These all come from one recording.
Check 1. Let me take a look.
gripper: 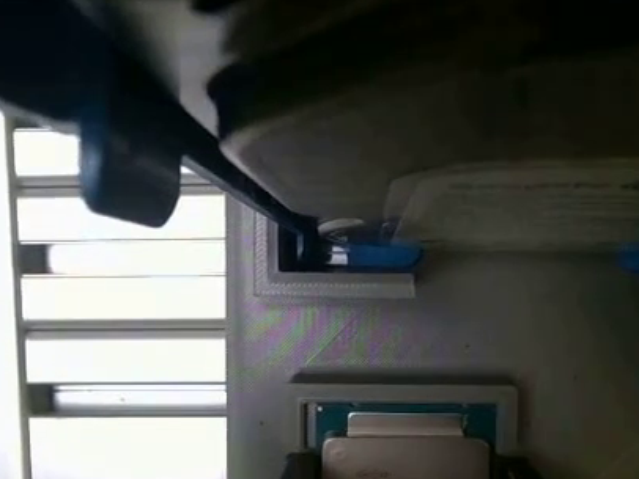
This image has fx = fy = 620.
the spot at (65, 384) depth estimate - 178mm
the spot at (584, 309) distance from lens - 157mm
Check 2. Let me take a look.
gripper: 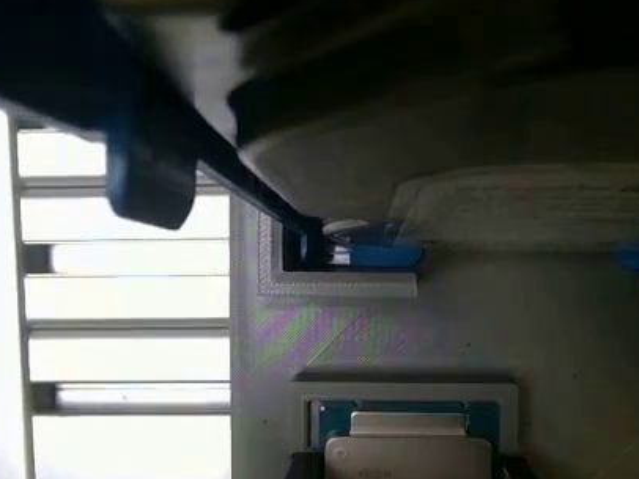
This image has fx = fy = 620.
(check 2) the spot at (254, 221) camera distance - 168mm
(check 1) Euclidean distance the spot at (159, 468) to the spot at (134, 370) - 29mm
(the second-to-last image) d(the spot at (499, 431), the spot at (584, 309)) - 39mm
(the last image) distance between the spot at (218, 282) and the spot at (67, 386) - 54mm
